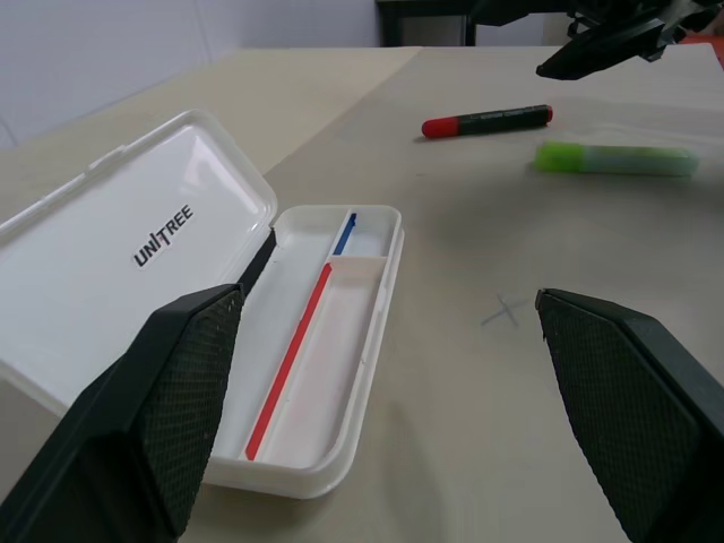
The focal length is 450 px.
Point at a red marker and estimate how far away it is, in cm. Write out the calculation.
Location: (487, 119)
Endpoints: (422, 131), (552, 115)
Size in the image = √((552 - 422)² + (131 - 115)²) = 131 px
Real size ≈ 12.6 cm
Depth = focal length · real size / size in the image = 450 · 12.6 / 131 = 43.3 cm
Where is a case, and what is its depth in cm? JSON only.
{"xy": [379, 242], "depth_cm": 28.8}
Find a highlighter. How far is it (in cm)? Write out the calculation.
Location: (617, 158)
Endpoints: (615, 174), (616, 146)
Size in the image = √((616 - 615)² + (174 - 146)²) = 28 px
Real size ≈ 2.2 cm
Depth = focal length · real size / size in the image = 450 · 2.2 / 28 = 35.4 cm
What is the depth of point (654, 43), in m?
0.276
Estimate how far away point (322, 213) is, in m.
0.305
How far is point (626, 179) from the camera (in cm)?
34.2
